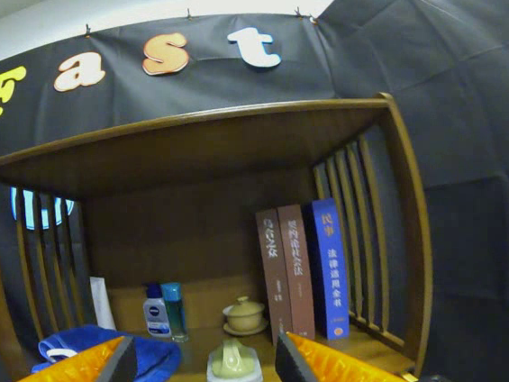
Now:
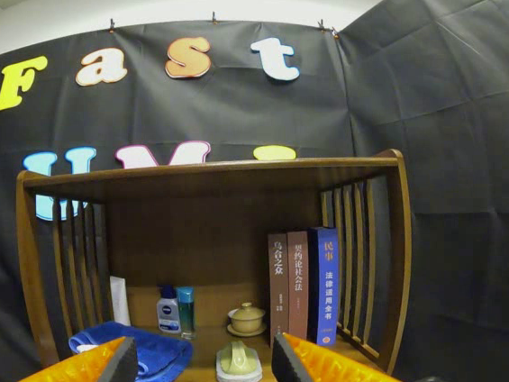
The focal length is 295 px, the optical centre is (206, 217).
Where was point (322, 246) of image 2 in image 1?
[320, 219]
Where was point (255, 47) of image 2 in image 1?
[232, 37]
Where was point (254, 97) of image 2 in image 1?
[236, 87]
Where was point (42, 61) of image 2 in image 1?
[21, 71]
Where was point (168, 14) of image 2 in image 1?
[144, 16]
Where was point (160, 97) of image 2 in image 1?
[140, 95]
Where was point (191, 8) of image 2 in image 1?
[166, 8]
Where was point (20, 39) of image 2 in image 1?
out of view
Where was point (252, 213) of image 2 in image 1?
[240, 198]
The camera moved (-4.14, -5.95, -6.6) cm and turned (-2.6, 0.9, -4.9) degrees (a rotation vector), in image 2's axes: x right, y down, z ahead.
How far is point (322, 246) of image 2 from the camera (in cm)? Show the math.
Match in image 1: (320, 219)
Lens distortion: too large to triangulate
Depth by eye ≈ 50.3 cm
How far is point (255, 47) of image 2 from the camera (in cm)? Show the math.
Match in image 1: (232, 37)
Lens distortion: too large to triangulate
Depth by eye ≈ 103.1 cm
